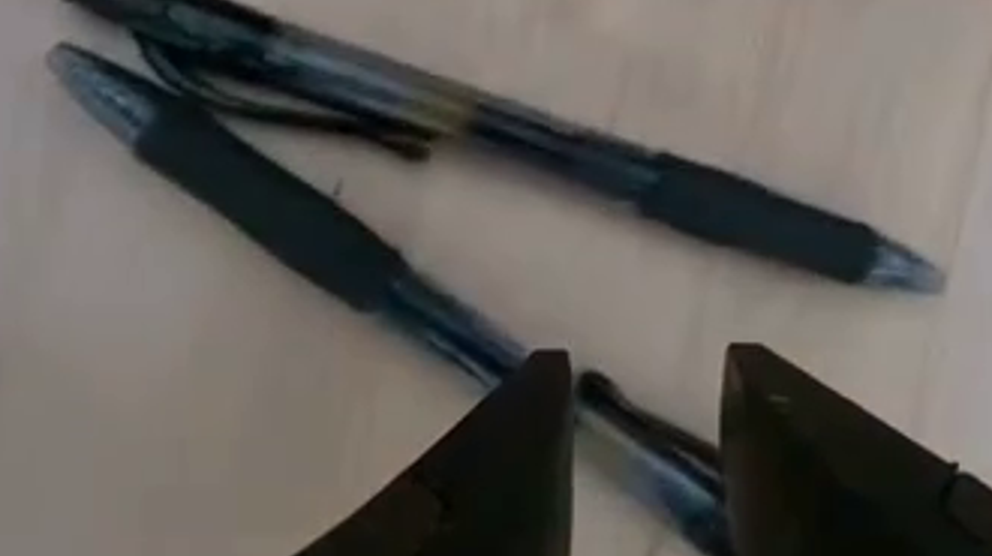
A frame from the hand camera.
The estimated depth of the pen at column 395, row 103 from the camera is 149 mm.
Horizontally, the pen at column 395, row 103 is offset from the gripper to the left.
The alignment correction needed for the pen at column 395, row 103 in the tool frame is 32 mm to the left and 21 mm up.
